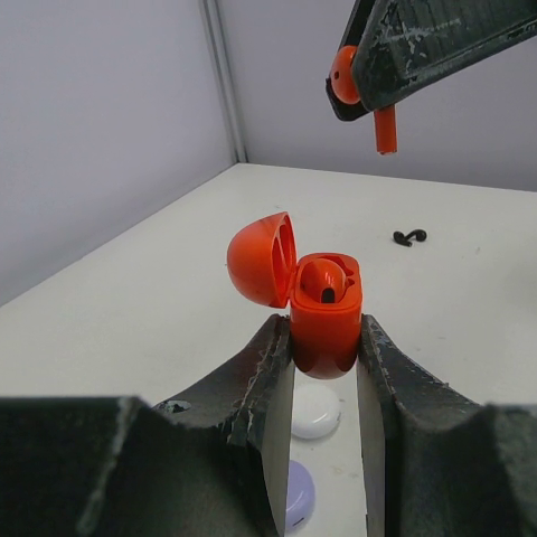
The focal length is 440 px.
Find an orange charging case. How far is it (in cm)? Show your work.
Position in the image: (321, 285)
Endpoints: (255, 222), (356, 352)
Size in pixels = √((356 - 255)² + (352 - 222)²) = 165 px
True size ≈ 4.7 cm
Depth = focal length × true size / size in pixels = 440 × 4.7 / 165 = 12.5 cm
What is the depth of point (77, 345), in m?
0.48
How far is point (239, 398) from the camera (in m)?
0.08
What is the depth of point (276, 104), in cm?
86.4
